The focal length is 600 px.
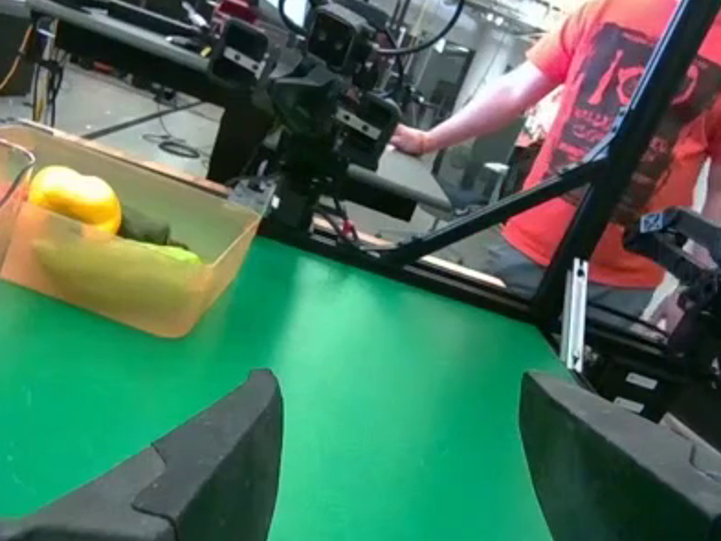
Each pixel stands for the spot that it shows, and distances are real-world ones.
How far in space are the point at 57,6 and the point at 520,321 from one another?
0.899m

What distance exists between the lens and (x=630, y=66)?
0.944 m

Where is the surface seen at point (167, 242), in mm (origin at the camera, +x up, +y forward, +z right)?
(27, 578, -188)

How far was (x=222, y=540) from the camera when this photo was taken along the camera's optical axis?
0.072 metres

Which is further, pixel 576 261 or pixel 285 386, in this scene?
pixel 576 261

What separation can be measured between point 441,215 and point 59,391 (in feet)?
2.745

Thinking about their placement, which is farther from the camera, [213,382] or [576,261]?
[576,261]

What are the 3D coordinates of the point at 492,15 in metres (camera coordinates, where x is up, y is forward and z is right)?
(1.867, 4.425, 0.966)

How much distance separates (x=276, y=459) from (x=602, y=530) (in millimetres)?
50

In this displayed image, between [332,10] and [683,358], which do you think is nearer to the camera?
[332,10]

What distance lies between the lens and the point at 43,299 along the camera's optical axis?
17.34 inches

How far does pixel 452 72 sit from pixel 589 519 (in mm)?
4751

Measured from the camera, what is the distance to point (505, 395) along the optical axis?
22.67 inches

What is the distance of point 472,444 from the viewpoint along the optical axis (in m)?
0.470

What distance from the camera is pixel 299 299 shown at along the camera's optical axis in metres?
0.617

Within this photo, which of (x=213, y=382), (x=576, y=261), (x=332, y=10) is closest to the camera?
(x=213, y=382)

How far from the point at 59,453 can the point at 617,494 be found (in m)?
0.311

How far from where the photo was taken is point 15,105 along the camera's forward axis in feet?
12.243

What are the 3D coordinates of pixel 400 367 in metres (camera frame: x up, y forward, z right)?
(-0.091, 0.553, 0.037)

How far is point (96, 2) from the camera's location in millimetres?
1091

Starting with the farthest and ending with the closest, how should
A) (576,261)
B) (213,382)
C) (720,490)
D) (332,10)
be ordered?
1. (576,261)
2. (332,10)
3. (213,382)
4. (720,490)

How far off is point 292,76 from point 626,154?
440mm

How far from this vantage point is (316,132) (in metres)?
0.557
